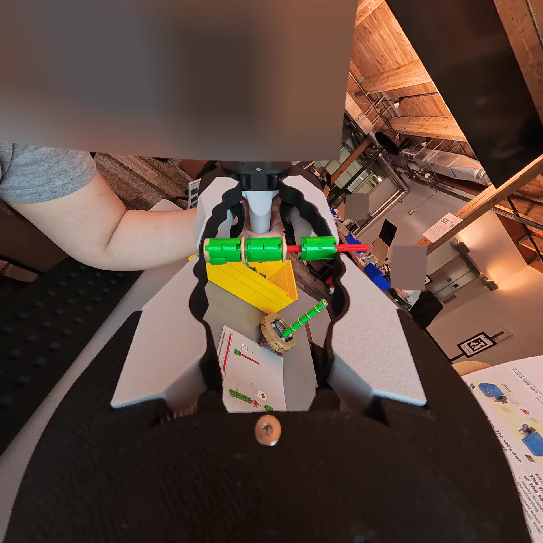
Prompt: Give me the difference in range between the spot at pixel (380,60) and the spot at pixel (234,341), the first being farther. Don't use digits.
Response: four thousand two hundred seventy-four millimetres

Prompt: Give me the difference in range between the spot at pixel (358,276) and the spot at pixel (359,537), the first being farther. Don't use digits.
Response: seventy millimetres

Prompt: Give me the difference in range between the spot at pixel (115,274) and the spot at pixel (99,220), the first being farther. Don't use digits.
Response: fifty-six millimetres

Prompt: How far away does the spot at pixel (292,336) sit from the point where this was shot? Don't use digits.
Response: five hundred seventy-two millimetres

Prompt: Can you measure the spot at pixel (359,537) to the spot at pixel (99,220)? Don't use digits.
Response: four hundred twenty-three millimetres

Prompt: how far away is the spot at pixel (358,276) from the spot at pixel (115,274)
Don't use digits.
Response: four hundred twenty-four millimetres

